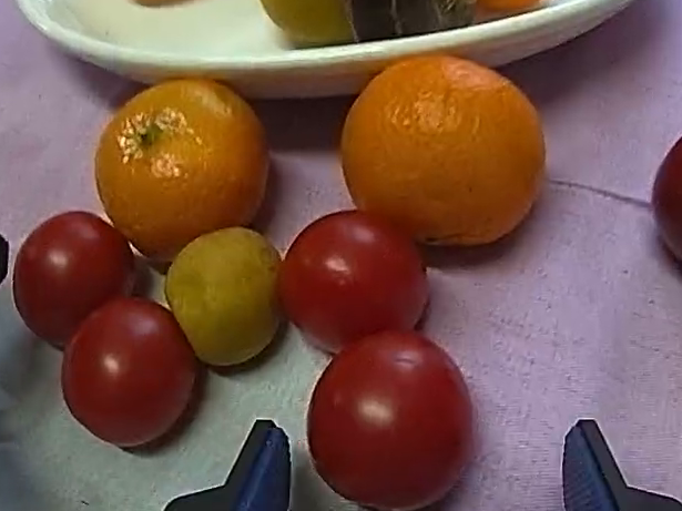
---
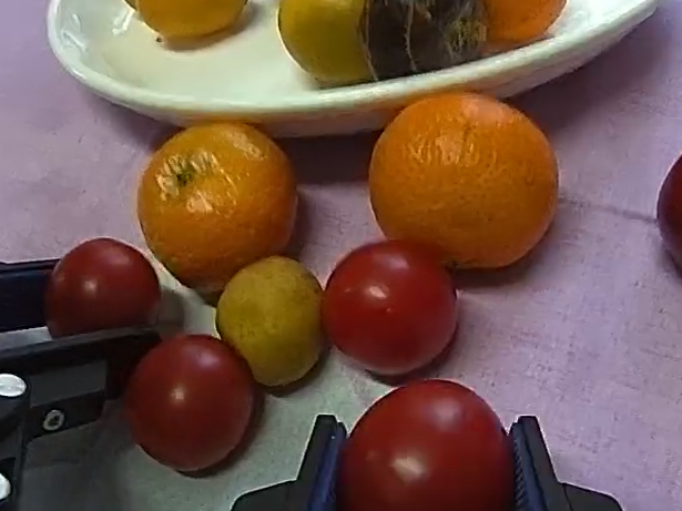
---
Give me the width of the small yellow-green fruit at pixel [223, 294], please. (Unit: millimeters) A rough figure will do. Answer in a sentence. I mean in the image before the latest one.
Width-wise, the small yellow-green fruit at pixel [223, 294] comes in at 24 mm.
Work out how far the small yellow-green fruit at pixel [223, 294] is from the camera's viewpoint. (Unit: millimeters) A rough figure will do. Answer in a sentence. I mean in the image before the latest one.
Relative to the camera, the small yellow-green fruit at pixel [223, 294] sits at a depth of 132 mm.
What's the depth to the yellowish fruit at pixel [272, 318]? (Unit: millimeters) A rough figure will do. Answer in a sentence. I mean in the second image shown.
The photo places the yellowish fruit at pixel [272, 318] at a depth of 147 mm.
